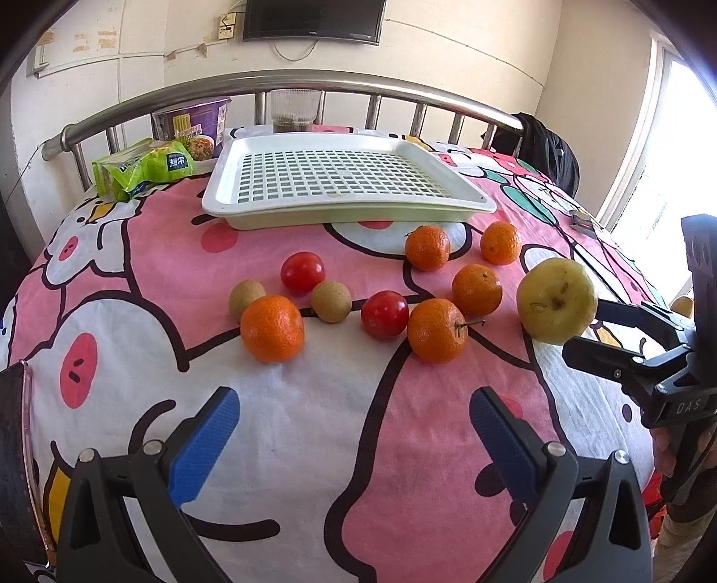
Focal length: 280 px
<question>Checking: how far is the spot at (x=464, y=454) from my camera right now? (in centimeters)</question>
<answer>Depth: 13.0 cm.</answer>
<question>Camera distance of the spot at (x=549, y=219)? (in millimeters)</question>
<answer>Close to 391 mm.</answer>
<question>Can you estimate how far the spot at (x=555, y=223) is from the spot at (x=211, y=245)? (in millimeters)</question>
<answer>approx 540 mm</answer>
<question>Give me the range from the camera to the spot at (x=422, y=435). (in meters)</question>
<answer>Estimated at 0.136 m.</answer>
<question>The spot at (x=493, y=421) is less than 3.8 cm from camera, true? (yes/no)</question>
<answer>no</answer>
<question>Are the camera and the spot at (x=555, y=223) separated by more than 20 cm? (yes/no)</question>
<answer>yes</answer>
